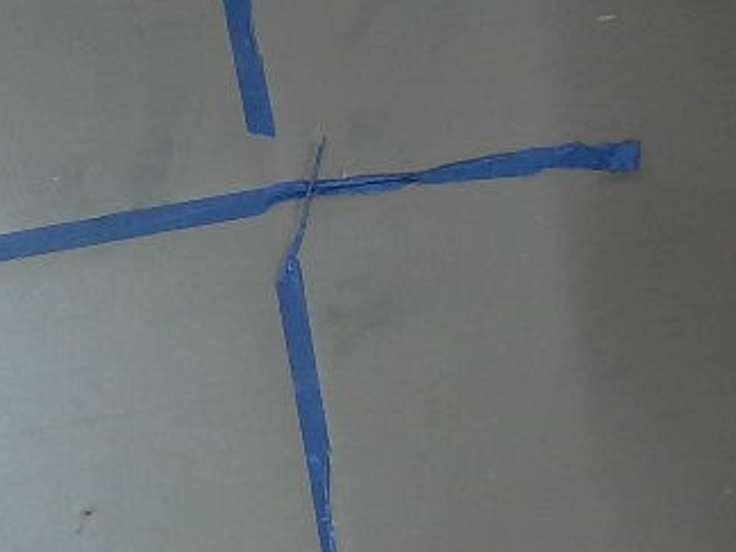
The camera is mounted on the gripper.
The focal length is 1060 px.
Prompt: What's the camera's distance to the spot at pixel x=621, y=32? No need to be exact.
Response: approx. 38 cm

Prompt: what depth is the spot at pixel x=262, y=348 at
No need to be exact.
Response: approx. 39 cm

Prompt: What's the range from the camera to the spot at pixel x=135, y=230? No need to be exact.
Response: approx. 38 cm

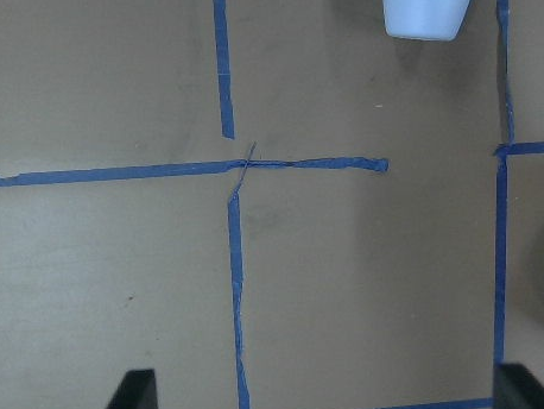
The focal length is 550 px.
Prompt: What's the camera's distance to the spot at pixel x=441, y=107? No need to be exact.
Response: approx. 47 cm

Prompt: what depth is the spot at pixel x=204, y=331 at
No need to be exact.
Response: approx. 48 cm

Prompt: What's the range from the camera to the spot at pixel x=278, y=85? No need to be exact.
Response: approx. 46 cm

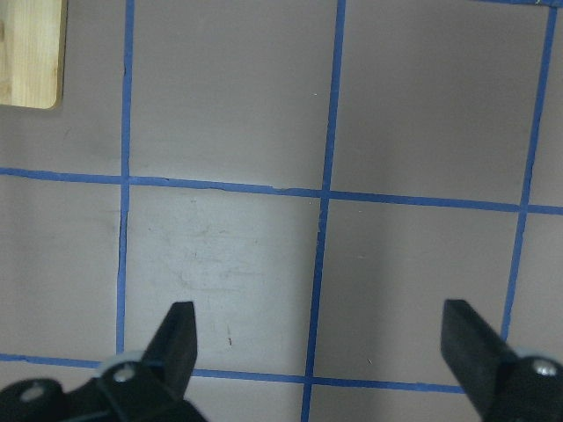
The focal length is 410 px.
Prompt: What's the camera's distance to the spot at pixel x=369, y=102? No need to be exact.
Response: approx. 48 cm

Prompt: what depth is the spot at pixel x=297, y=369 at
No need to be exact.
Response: approx. 52 cm

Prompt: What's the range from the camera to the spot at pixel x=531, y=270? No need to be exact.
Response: approx. 51 cm

